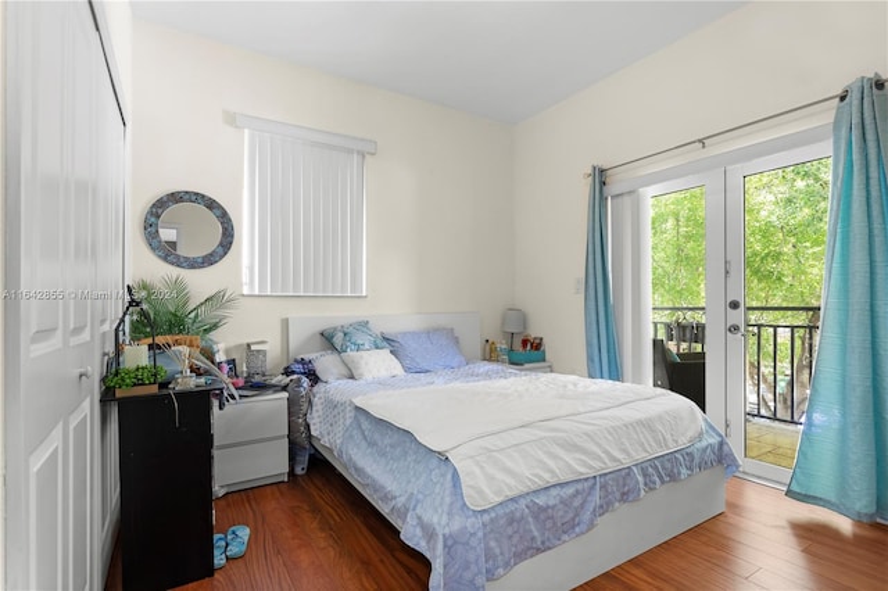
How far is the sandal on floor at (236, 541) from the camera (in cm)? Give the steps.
Opposite edges: (237, 524), (237, 558)
Real span ≈ 15.4 cm
Span in pixels = 558 - 524 = 34 px
Focal length ≈ 450 px
Distance = focal length * real span / span in pixels = 450 * 15.4 / 34 = 203.8 cm
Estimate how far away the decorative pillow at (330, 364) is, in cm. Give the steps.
Opposite edges: (300, 356), (353, 377)
Real span ≈ 39.7 cm
Span in pixels = sqrt((353 - 300)^2 + (377 - 356)^2) = 57 px
Distance = focal length * real span / span in pixels = 450 * 39.7 / 57 = 313.4 cm
